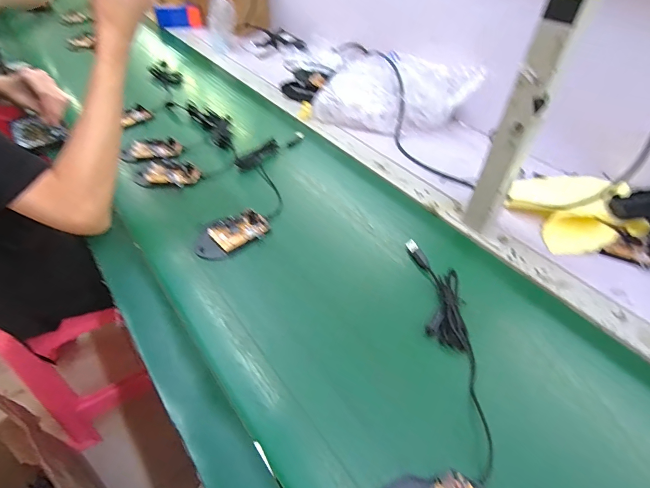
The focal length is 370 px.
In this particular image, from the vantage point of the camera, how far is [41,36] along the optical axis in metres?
1.23

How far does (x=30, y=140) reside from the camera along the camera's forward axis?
0.67m

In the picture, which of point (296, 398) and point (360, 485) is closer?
point (360, 485)

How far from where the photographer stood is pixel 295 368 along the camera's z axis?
0.41 m

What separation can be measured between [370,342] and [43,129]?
2.306 feet

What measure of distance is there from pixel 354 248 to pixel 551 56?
0.31 m

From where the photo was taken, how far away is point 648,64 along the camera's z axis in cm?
58.5

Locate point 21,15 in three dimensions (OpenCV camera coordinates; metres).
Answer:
(-0.959, -0.723, 1.163)

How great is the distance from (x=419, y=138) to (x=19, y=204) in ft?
2.13

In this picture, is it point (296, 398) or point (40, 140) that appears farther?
point (40, 140)

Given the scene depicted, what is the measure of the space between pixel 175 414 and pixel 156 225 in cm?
29.0

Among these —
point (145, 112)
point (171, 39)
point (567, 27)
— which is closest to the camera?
point (567, 27)

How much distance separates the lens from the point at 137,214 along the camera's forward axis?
22.01 inches

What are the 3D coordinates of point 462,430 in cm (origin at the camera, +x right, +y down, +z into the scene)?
(13.1, 17.8, 35.2)

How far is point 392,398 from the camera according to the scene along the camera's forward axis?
38.3cm

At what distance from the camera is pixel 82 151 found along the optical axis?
1.559 ft

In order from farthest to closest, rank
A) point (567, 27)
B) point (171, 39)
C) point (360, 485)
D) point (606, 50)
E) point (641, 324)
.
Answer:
point (171, 39), point (606, 50), point (641, 324), point (567, 27), point (360, 485)

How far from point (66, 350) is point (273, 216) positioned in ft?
3.36

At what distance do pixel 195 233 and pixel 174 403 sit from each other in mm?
241

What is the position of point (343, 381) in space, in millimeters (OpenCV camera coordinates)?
(20, 149, 398)

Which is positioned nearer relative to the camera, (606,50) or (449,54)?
(606,50)

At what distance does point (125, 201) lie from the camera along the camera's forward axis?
1.896 ft

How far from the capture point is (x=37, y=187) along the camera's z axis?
454 mm
